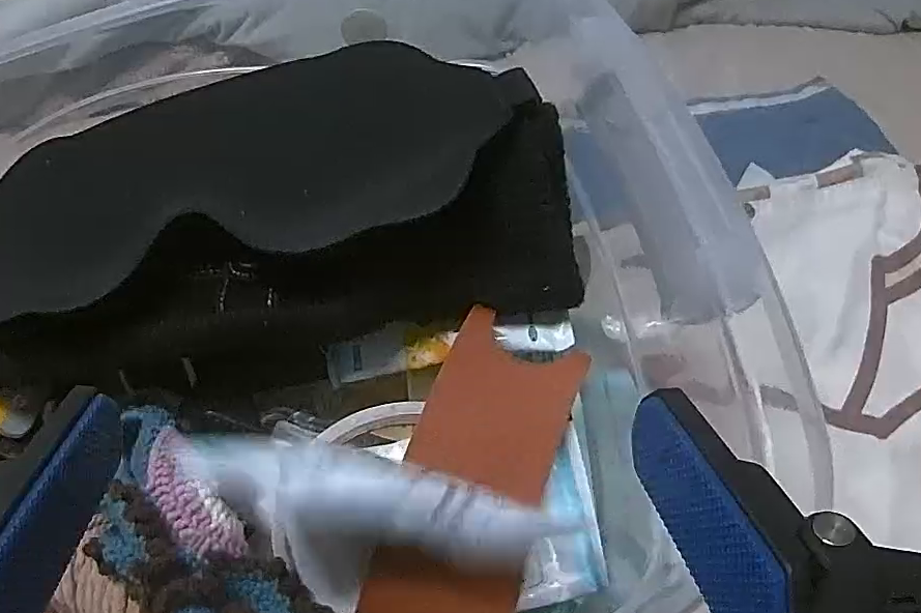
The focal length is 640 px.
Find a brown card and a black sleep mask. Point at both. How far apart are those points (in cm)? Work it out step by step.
Brown card: pixel (492, 419), depth: about 19.1 cm
Black sleep mask: pixel (257, 219), depth: about 20.1 cm
Offset in the image plane: about 9.7 cm
Depth offset = 20.1 - 19.1 = 1.0 cm
Distance = sqrt(offset in the image plane^2 + depth offset^2) = sqrt(9.7^2 + 1.0^2) = 9.8 cm
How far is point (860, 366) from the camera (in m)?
0.273
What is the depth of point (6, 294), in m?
0.198
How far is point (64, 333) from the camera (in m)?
0.200
